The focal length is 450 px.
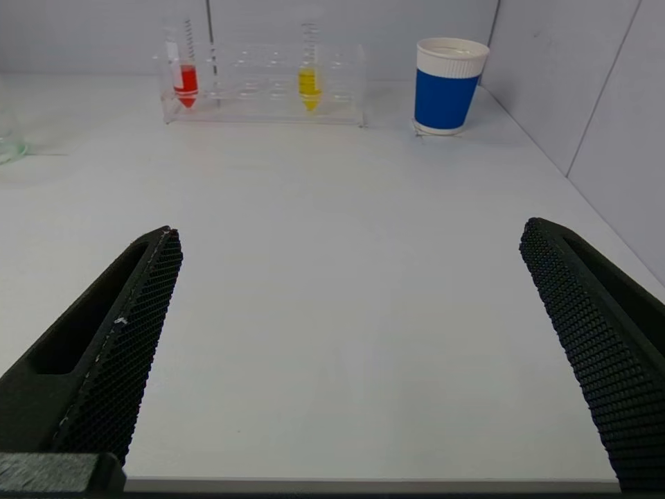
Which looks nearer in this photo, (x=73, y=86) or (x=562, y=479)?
(x=562, y=479)

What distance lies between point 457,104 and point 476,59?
49 mm

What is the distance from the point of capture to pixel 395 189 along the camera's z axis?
0.43 meters

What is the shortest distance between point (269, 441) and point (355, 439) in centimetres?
4.4

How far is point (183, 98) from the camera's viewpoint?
1.736ft

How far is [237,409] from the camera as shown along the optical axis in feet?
0.78

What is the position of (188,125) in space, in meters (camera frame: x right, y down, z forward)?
(-0.170, -0.145, 0.524)

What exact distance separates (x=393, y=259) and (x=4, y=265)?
0.29 metres

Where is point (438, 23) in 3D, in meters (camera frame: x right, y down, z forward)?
(0.148, -0.317, 0.640)

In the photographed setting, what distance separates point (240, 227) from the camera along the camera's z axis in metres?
0.37

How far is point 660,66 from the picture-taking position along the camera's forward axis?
13.62 inches

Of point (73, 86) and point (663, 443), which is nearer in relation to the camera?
point (663, 443)

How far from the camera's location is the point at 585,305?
0.319 ft

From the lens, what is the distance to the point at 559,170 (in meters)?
0.48

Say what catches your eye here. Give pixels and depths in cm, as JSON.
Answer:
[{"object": "red tube", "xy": [186, 82], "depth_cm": 51.7}, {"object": "yellow tube", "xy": [307, 85], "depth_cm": 52.1}]

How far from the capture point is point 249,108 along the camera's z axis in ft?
1.77

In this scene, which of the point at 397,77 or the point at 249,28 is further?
the point at 397,77

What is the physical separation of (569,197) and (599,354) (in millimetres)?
388
